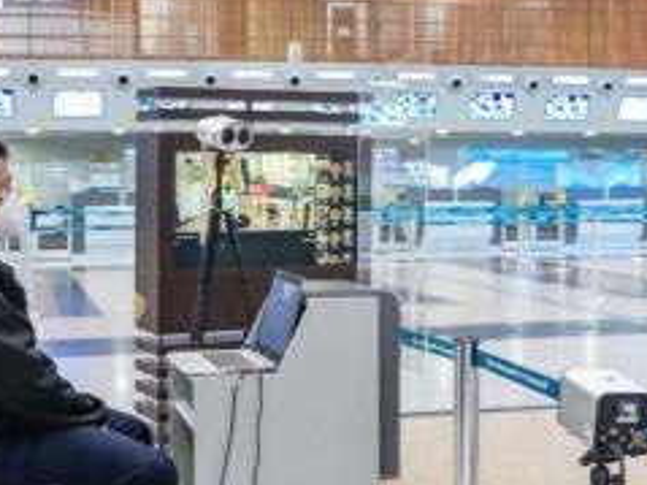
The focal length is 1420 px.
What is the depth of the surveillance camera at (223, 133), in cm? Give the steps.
Edges: (194, 128), (253, 138)
Physical size ~ 15.8 cm
Size in the image = sqrt((253 - 194)**2 + (138 - 128)**2) = 60 px
Distance from the camera = focal length * physical size / size in the image = 1420 * 15.8 / 60 = 373.9 cm
